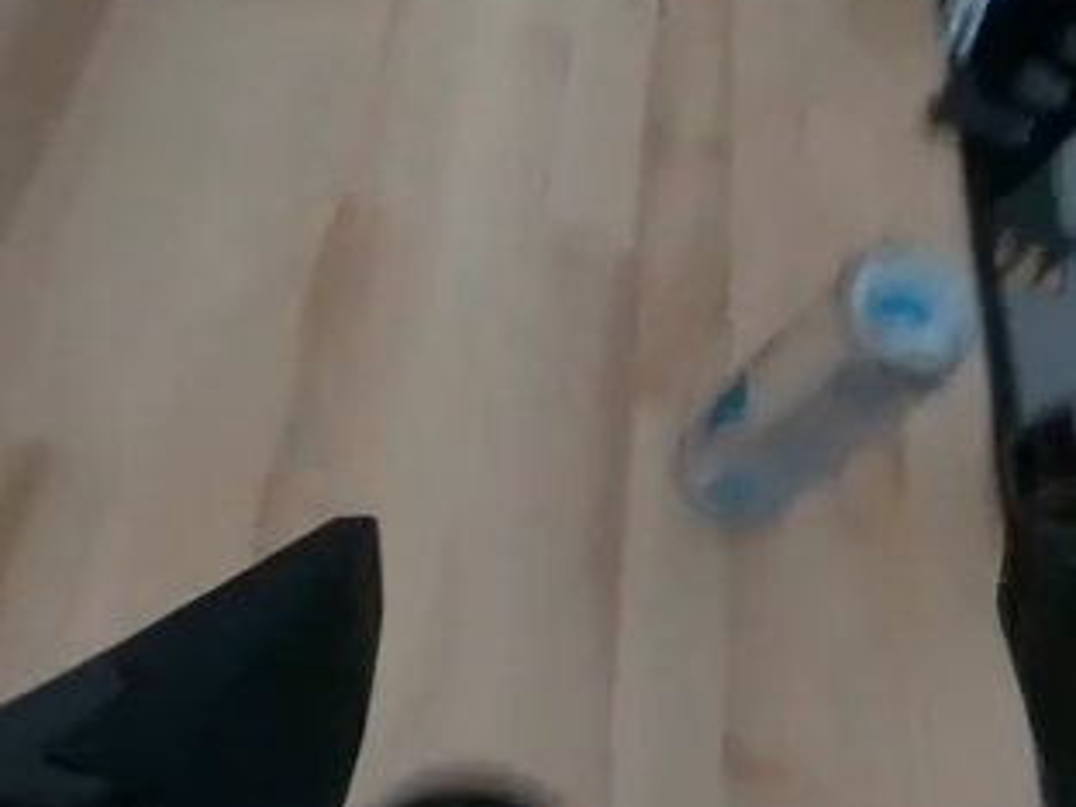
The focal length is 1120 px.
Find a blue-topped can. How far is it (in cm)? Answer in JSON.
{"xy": [877, 343], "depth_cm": 36.7}
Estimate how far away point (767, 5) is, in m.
0.66
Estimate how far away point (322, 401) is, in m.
0.42
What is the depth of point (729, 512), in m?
0.46
